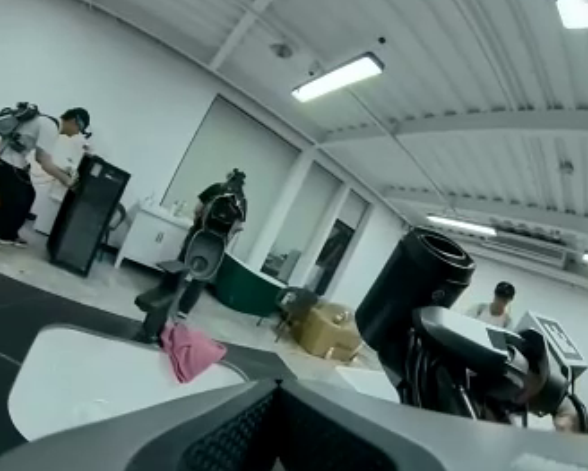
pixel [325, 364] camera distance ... 3.14 m
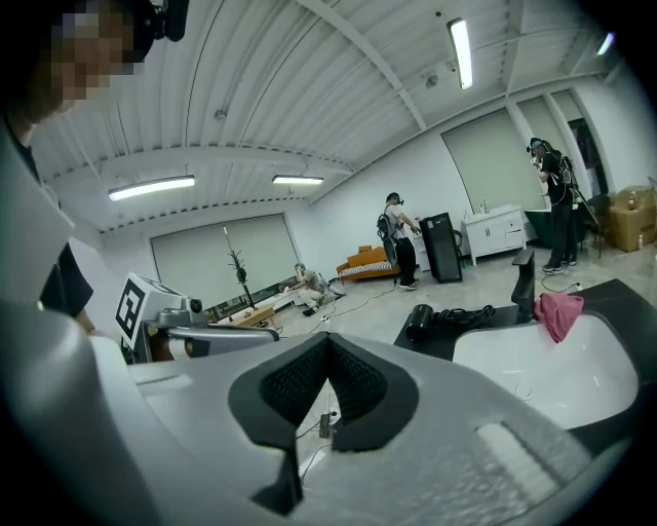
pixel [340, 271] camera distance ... 4.25 m
